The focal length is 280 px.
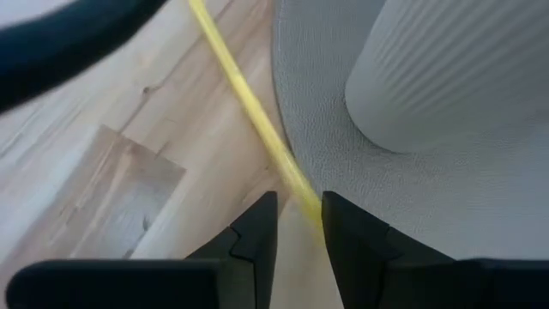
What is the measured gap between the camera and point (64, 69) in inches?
4.64

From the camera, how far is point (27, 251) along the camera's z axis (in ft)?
0.312

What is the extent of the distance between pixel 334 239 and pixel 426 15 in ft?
0.236

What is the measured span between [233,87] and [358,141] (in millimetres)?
69

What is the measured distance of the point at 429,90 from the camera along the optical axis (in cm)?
9.2

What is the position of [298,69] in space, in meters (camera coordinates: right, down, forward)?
(0.012, -0.047, 0.148)

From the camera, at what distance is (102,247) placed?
10.1cm

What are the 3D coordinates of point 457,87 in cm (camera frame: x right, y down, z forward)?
(5.5, -2.1, 8.4)

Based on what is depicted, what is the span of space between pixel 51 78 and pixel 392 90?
14.0 centimetres

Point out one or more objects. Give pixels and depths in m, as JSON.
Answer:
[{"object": "stick", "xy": [250, 106], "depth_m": 0.135}]

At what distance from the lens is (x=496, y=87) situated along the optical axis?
0.076m

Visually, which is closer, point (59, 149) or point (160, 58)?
point (59, 149)

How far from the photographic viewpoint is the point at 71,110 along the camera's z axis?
0.116m

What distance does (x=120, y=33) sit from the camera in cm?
13.1

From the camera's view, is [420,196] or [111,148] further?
[420,196]

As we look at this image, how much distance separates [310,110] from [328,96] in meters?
0.014

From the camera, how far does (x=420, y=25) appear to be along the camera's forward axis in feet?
0.267

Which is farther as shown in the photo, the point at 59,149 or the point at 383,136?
the point at 383,136
